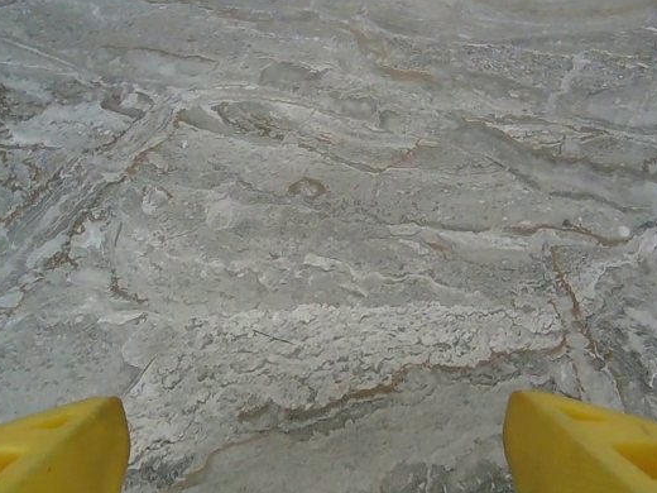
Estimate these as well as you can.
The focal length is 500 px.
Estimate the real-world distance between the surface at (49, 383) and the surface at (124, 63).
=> A string stretched from the surface at (49, 383) to the surface at (124, 63) would measure 17.2 centimeters.
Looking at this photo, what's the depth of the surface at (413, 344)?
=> The surface at (413, 344) is at a depth of 16.4 centimeters.
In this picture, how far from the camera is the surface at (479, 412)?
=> Seen from the camera, the surface at (479, 412) lies at a depth of 15.2 centimeters.
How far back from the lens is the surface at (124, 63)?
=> In camera coordinates, the surface at (124, 63) has a depth of 25.2 centimeters.
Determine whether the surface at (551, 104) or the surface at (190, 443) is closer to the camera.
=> Between the surface at (551, 104) and the surface at (190, 443), the lens is nearest to the surface at (190, 443).
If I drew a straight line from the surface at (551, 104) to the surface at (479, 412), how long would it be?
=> The actual distance between the surface at (551, 104) and the surface at (479, 412) is close to 15.8 centimeters.
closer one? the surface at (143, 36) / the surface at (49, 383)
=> Between the surface at (143, 36) and the surface at (49, 383), the one closer to the camera is the surface at (49, 383).
